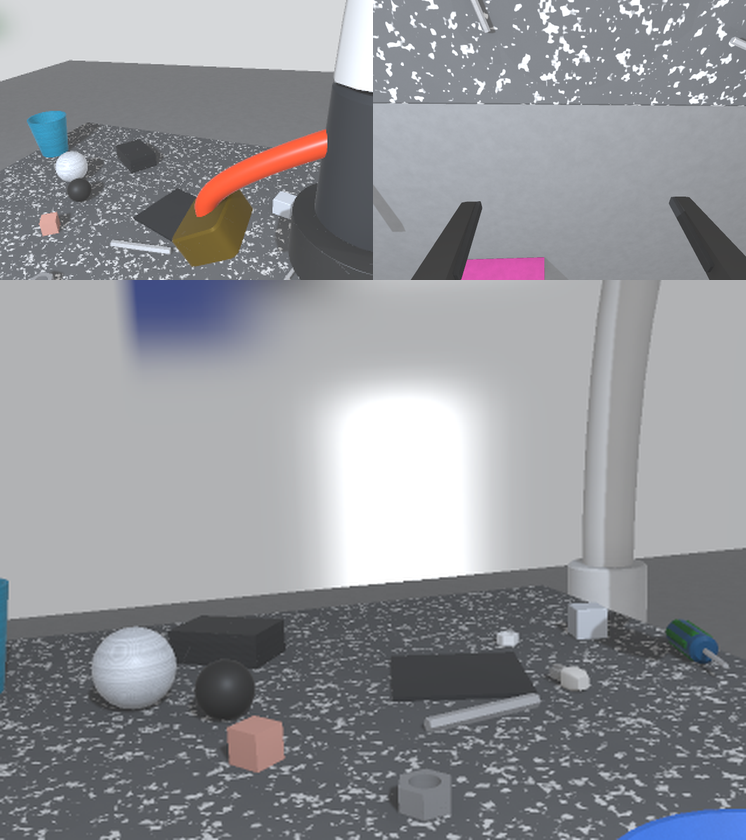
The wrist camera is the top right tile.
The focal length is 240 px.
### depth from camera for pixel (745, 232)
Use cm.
175 cm

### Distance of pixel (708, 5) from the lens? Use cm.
15 cm

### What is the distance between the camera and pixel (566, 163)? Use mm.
1323 mm

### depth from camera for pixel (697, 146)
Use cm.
130 cm

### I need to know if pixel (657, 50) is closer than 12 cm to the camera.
no

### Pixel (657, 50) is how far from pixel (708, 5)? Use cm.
4 cm

